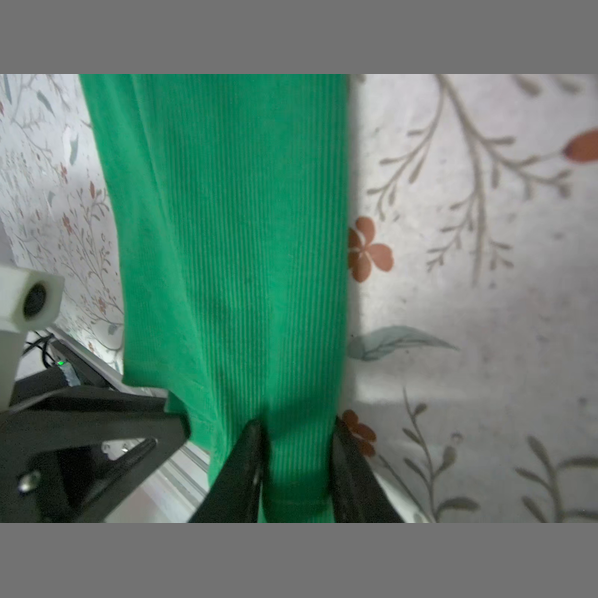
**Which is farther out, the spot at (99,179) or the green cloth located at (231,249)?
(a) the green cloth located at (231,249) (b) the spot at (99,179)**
b

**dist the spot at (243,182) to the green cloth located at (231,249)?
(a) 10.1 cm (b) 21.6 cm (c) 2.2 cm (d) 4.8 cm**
c

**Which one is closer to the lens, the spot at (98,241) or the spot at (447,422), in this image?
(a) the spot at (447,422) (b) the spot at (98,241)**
a

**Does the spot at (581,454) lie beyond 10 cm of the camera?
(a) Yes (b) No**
b

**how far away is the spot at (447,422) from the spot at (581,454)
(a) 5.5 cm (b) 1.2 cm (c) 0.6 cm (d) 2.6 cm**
d

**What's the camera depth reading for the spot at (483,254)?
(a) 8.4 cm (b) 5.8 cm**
b

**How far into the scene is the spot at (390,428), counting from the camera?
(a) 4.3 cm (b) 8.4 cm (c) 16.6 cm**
b

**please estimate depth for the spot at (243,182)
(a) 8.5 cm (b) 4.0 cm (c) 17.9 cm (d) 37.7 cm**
a

